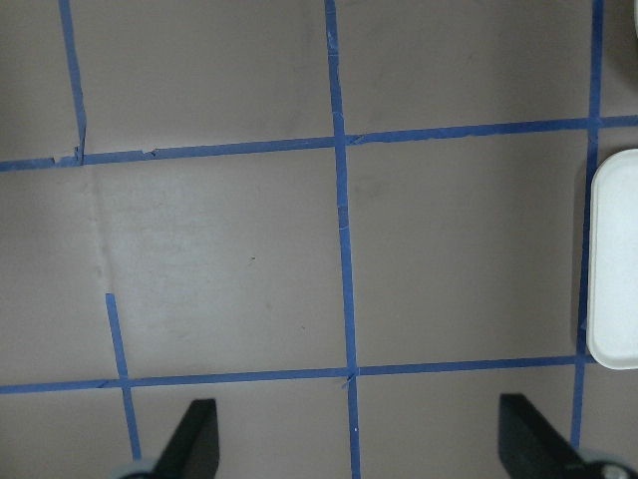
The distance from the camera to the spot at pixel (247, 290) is 476 millimeters.
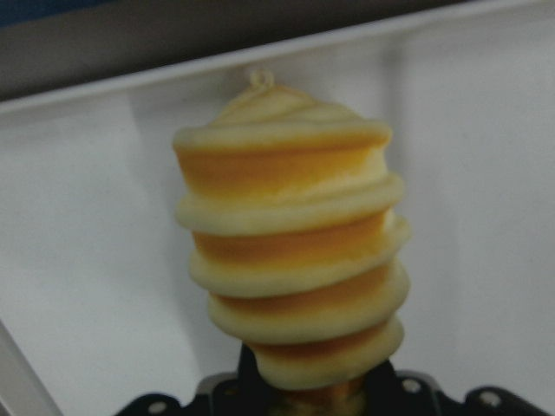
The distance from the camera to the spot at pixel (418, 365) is 184 millimeters.
